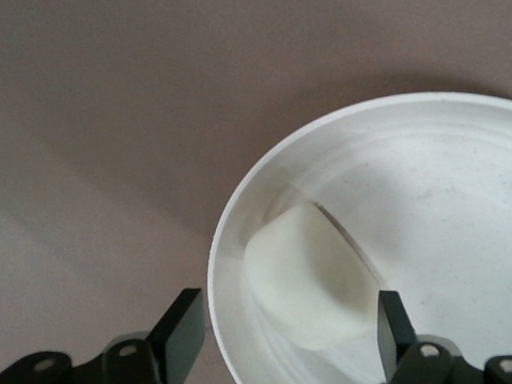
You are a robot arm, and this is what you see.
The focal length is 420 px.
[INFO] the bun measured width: 6.5 cm
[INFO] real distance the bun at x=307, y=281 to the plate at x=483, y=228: 7.9 cm
